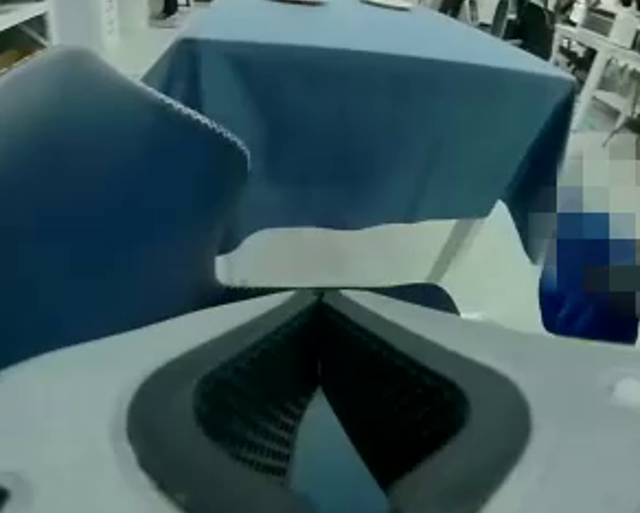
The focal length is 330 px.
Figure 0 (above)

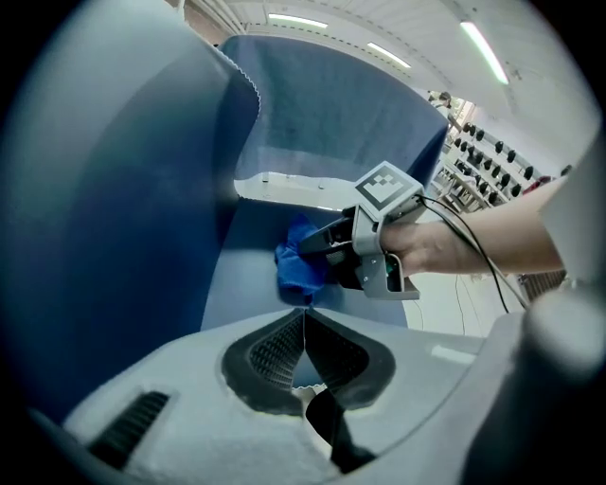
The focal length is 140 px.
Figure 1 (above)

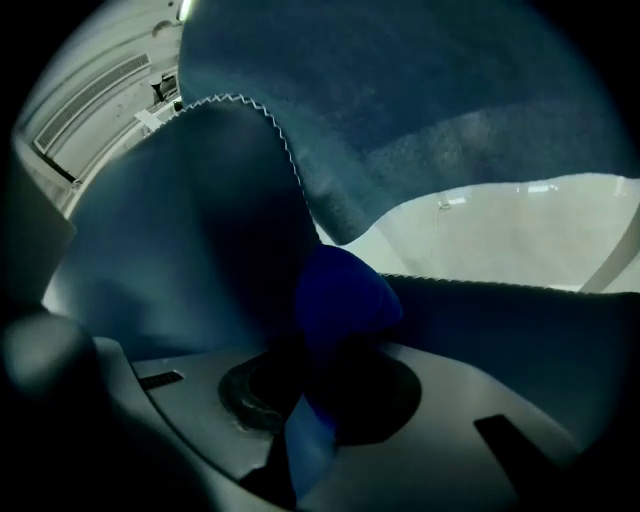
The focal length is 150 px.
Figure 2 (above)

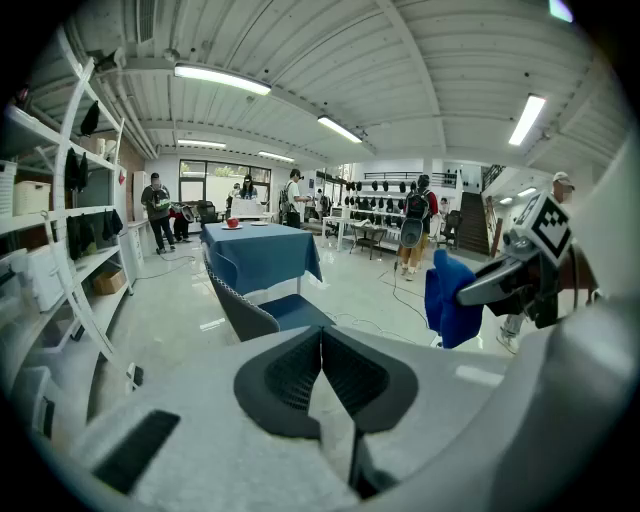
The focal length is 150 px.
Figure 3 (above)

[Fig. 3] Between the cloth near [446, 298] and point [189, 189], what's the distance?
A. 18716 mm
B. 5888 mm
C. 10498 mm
B. 5888 mm
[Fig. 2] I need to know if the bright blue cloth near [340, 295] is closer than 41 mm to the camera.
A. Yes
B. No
B. No
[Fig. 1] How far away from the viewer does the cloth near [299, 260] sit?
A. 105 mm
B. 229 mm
B. 229 mm
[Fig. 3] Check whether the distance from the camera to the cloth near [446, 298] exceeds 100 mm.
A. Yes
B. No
A. Yes
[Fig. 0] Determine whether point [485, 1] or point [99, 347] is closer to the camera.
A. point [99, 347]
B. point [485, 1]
A. point [99, 347]
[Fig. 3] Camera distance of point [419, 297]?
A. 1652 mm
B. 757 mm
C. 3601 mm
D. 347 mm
A. 1652 mm
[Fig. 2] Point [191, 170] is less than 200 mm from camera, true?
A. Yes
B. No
A. Yes
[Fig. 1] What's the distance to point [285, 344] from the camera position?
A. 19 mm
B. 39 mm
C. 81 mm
C. 81 mm
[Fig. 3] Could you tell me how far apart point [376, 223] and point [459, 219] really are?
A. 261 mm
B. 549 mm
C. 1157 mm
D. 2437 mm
D. 2437 mm
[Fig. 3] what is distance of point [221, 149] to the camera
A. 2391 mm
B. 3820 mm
B. 3820 mm
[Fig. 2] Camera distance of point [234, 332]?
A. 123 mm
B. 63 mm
A. 123 mm
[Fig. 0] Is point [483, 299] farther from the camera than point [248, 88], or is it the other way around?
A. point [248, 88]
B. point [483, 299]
B. point [483, 299]
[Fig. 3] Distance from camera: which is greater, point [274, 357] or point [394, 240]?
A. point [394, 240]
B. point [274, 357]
A. point [394, 240]
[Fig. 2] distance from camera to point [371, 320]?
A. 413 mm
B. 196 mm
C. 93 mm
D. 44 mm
C. 93 mm
